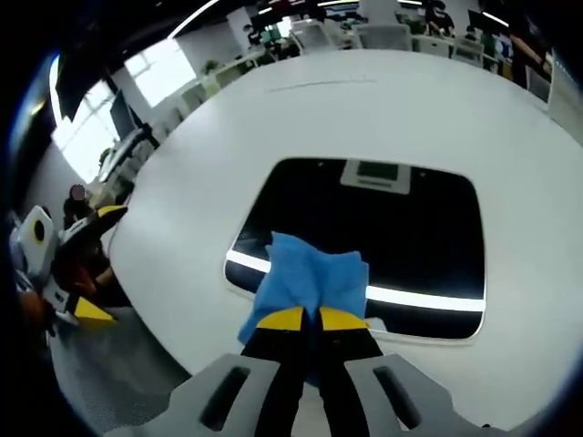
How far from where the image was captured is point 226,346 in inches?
5.27

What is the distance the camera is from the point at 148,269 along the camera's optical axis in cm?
21.4

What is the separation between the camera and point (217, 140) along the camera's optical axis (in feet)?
1.147

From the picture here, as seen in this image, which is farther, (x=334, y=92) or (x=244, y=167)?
(x=334, y=92)

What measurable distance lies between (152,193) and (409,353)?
50.9 centimetres

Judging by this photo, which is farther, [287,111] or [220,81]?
[220,81]

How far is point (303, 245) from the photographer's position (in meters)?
0.131

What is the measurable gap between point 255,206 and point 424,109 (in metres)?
0.306

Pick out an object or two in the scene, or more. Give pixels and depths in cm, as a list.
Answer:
- crumpled cloth (309,278): 11.7 cm

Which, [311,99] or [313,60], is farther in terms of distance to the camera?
[313,60]

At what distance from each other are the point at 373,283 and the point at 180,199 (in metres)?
0.304

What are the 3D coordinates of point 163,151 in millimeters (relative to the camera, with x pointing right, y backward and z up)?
(-464, -487, 240)

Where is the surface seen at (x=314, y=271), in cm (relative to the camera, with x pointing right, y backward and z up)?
(0.8, -12.0, -3.1)

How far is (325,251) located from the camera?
152mm

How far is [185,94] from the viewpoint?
286.7cm

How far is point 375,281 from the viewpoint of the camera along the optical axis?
128 millimetres

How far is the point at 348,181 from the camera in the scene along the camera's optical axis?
0.601 ft

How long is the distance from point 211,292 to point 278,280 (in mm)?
91
